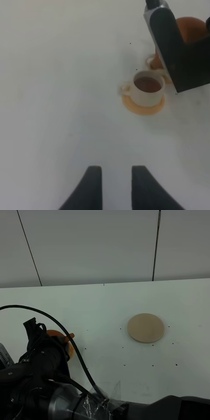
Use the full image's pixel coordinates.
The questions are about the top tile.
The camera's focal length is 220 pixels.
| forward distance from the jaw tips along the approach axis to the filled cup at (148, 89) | 8.5 inches |
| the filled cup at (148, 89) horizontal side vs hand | Right |
